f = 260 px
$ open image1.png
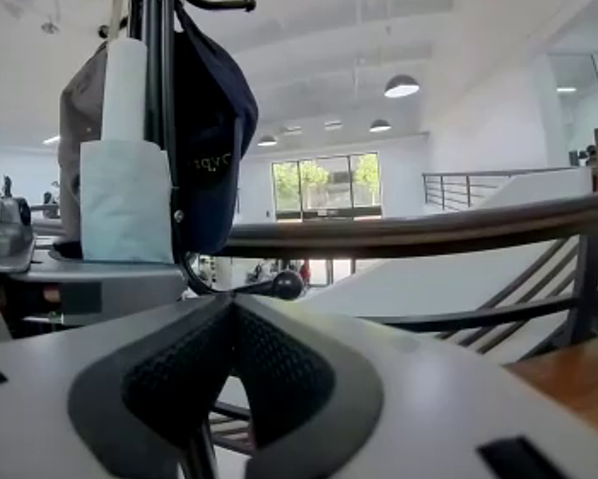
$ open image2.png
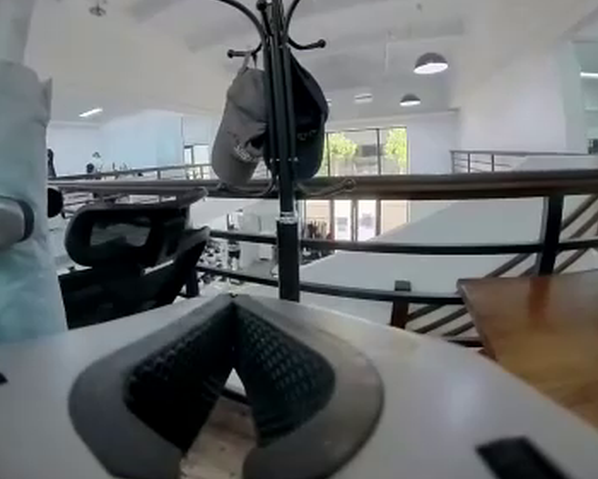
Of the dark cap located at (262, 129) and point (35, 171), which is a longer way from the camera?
The dark cap located at (262, 129).
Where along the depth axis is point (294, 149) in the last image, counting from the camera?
0.513m.
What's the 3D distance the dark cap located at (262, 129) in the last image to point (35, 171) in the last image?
0.457m.
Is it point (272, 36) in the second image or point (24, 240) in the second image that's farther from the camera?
Point (272, 36) in the second image.
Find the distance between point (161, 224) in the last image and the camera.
0.470m.
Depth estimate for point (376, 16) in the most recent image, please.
3.206m.
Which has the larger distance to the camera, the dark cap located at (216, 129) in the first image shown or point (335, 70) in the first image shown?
Point (335, 70) in the first image shown.
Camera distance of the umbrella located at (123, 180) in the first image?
0.148m.
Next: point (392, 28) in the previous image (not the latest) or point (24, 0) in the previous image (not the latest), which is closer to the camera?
Point (24, 0) in the previous image (not the latest).
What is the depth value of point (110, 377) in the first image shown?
0.051m.
